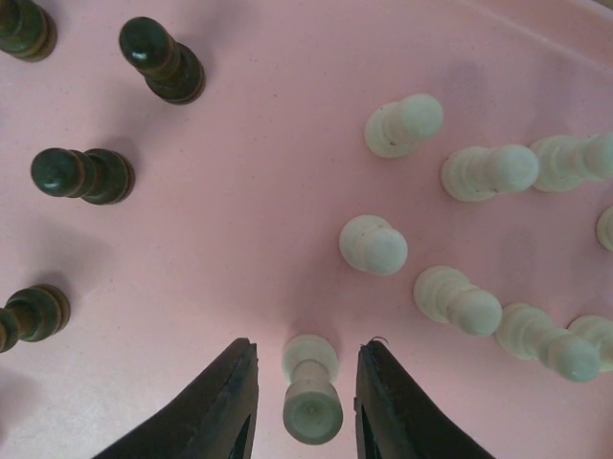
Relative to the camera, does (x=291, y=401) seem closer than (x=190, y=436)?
No

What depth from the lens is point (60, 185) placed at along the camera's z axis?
0.08 meters

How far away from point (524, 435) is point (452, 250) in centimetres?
6.5

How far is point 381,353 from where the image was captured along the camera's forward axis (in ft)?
0.27

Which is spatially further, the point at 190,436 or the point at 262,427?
the point at 262,427

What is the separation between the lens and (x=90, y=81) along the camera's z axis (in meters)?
0.10

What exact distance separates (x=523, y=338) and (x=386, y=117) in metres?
0.07

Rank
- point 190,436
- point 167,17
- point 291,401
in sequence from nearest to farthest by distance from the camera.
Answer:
point 190,436, point 291,401, point 167,17

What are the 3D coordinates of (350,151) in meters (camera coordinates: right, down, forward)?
(0.013, -0.023, 0.109)

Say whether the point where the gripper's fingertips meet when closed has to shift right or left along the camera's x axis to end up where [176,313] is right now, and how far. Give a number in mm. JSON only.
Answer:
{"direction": "left", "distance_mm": 40}

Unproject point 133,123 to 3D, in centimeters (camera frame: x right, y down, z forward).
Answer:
(-5.0, -3.0, 10.7)

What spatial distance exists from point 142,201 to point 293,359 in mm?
63

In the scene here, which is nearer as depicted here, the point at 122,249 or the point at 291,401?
the point at 291,401

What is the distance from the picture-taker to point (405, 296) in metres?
0.11

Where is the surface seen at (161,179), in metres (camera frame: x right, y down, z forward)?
(-0.042, -0.014, 0.108)

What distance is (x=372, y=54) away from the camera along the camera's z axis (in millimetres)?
107

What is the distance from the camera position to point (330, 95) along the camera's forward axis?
10.8cm

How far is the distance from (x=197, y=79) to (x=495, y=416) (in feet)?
0.44

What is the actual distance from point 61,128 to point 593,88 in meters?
0.15

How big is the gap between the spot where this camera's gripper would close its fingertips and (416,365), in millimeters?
39

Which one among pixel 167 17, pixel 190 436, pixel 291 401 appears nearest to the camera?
pixel 190 436

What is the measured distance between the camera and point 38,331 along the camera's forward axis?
0.332ft

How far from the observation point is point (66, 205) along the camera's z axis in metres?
0.11

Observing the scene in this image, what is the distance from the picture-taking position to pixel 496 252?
11.3 cm

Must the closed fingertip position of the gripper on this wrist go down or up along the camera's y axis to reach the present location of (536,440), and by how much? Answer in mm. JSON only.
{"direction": "down", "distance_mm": 33}

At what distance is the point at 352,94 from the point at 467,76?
3.4 cm

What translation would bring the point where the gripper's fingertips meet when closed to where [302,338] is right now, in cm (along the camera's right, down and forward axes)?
(-0.2, -0.1, 1.7)
